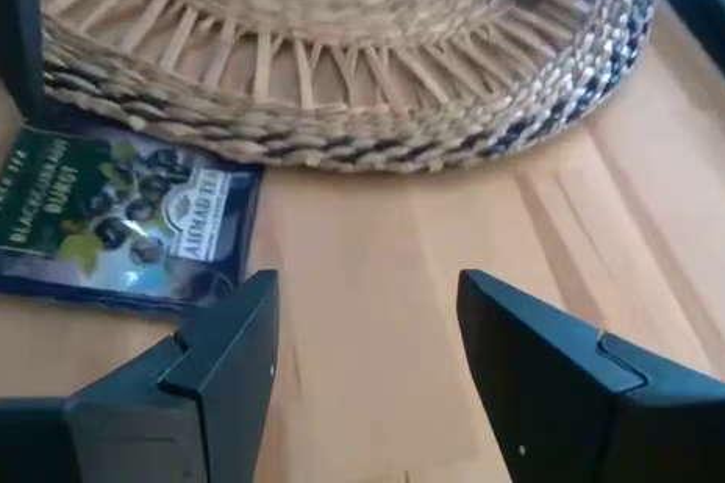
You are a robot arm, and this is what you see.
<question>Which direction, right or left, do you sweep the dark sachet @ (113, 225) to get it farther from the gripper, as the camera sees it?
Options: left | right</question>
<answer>left</answer>
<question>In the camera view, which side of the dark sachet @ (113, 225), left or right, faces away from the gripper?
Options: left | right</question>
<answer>left</answer>
